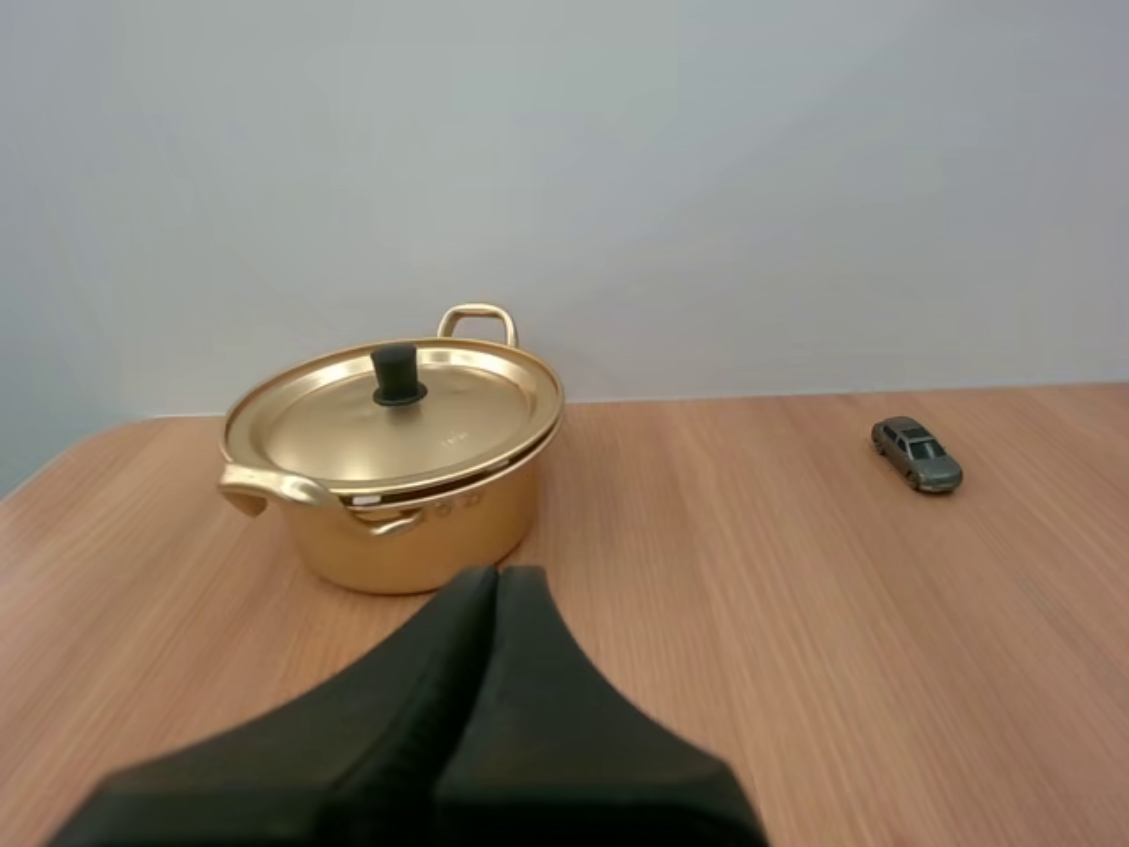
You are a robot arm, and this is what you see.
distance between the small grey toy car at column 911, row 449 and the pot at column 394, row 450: 288 mm
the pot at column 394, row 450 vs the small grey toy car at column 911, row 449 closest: the pot
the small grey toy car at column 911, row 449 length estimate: 56 mm
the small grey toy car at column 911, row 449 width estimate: 27 mm
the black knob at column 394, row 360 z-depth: 332 mm
